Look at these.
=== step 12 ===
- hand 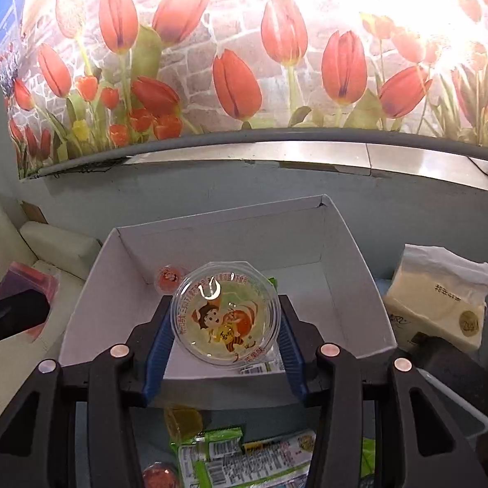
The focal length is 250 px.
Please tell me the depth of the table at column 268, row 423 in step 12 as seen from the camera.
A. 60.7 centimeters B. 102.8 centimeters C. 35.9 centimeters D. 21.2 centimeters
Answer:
D. 21.2 centimeters
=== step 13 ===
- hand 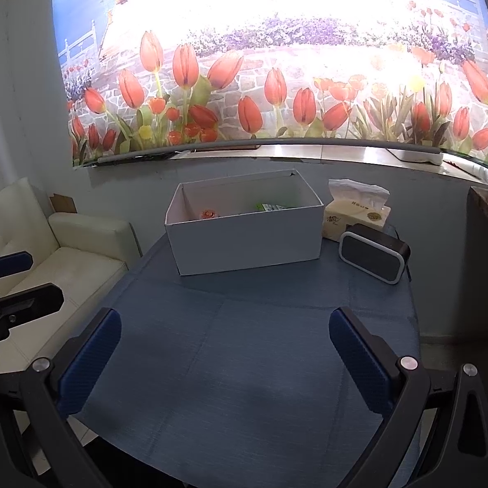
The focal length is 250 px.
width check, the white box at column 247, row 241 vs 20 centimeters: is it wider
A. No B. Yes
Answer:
B. Yes
